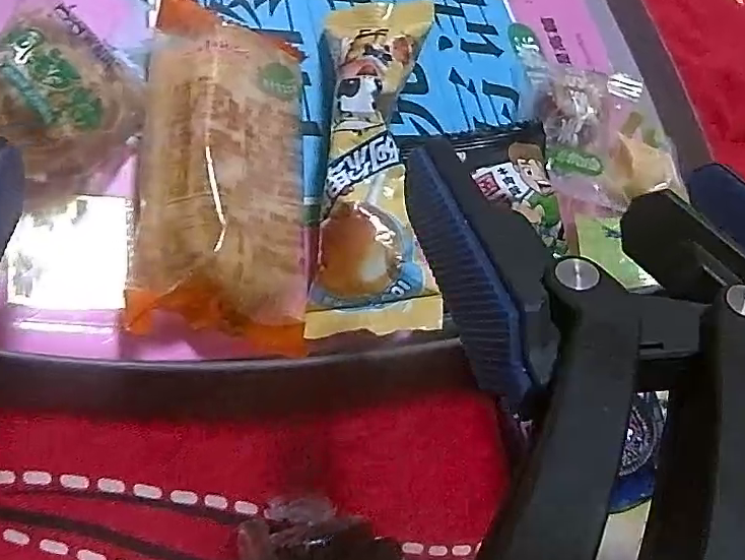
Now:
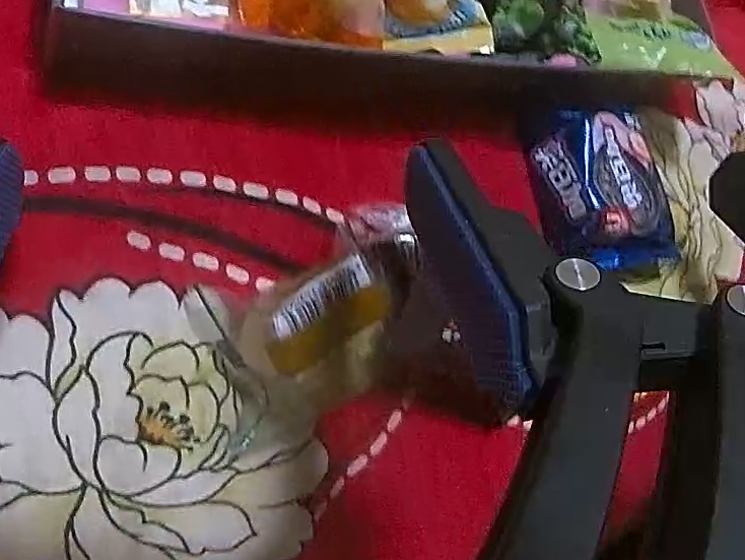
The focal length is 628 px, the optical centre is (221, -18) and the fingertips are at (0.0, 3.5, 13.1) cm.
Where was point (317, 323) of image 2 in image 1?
out of view
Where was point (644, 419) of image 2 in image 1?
out of view
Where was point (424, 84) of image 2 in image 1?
[357, 370]
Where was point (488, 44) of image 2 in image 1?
[436, 316]
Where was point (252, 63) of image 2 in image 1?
[141, 375]
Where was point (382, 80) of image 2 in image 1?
[301, 377]
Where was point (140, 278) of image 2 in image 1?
out of view
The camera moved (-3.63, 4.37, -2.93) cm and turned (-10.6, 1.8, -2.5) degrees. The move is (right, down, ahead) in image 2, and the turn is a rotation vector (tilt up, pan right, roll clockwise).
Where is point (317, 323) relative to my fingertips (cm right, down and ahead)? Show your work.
Match in image 1: out of view, so can't triangulate
Estimated depth ≈ 12.9 cm
Right of the camera ≈ 2.2 cm
Down from the camera ≈ 7.9 cm
Offset = (right, down, depth) - fingertips = (2.2, 7.9, 12.9) - (0.0, 3.5, 13.1) = (2.2, 4.4, -0.2) cm
Would the fingertips close on that exact spot? no
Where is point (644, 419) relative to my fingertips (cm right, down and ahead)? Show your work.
Match in image 1: out of view, so can't triangulate
Estimated depth ≈ 15.3 cm
Right of the camera ≈ 16.1 cm
Down from the camera ≈ 16.6 cm
Offset = (right, down, depth) - fingertips = (16.1, 16.6, 15.3) - (0.0, 3.5, 13.1) = (16.1, 13.1, 2.2) cm
Would the fingertips close on that exact spot? no
